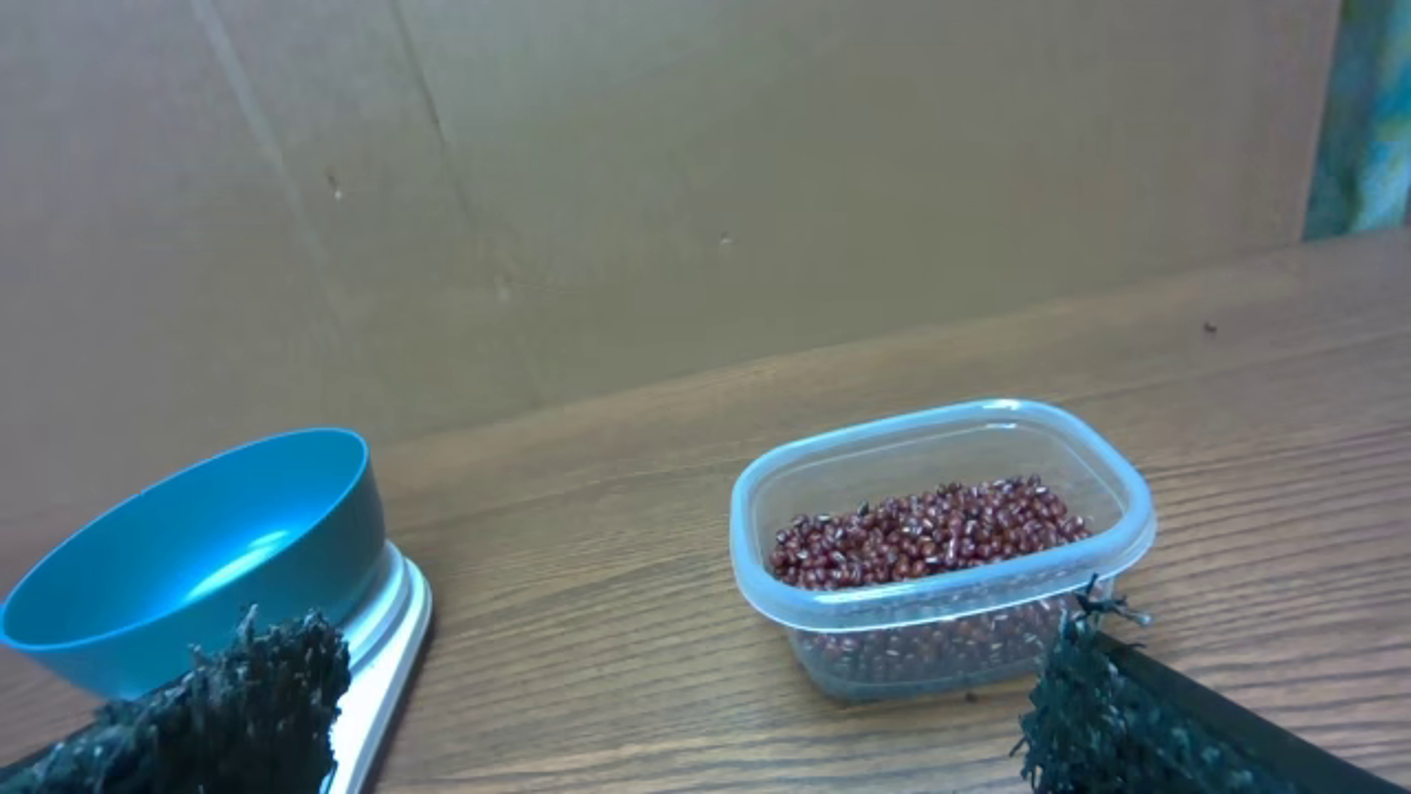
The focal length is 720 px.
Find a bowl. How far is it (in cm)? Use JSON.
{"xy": [953, 629], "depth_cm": 26.1}
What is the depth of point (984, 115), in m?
0.54
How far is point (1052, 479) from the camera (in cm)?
32.2
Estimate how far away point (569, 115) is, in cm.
54.3
